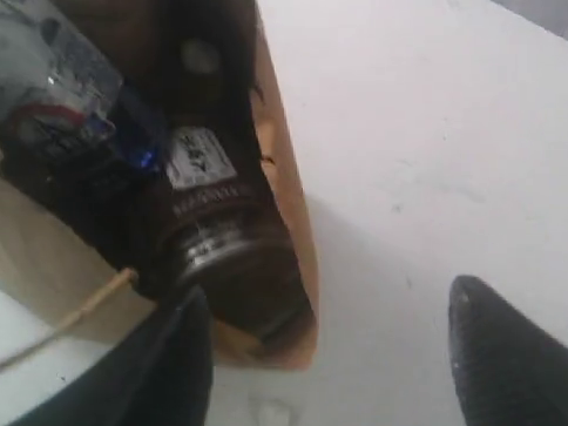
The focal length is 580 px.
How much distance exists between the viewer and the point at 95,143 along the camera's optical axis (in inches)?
10.57

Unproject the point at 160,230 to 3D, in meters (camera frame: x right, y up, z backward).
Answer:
(-0.056, -0.008, -0.269)

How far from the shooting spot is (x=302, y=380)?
1.463 feet

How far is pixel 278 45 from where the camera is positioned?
23.21 inches

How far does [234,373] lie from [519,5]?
57.7 cm

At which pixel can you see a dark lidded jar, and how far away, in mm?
(227,250), 253 mm

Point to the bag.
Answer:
[301, 236]

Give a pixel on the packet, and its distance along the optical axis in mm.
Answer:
(26,67), 236 mm

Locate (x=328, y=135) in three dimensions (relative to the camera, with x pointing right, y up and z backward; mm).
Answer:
(42, 74, -546)

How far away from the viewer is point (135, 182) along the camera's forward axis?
29.0 centimetres

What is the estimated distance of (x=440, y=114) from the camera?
0.57 metres

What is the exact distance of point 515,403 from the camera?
0.290 ft

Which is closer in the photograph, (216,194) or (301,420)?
(216,194)

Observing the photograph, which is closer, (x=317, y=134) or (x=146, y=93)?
(x=146, y=93)

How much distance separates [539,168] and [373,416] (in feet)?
0.96

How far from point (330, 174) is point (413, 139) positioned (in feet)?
0.31

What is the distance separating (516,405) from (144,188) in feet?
0.75

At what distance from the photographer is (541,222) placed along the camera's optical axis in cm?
53.1

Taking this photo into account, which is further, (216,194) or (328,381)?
(328,381)

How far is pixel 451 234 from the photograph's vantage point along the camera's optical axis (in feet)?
1.69
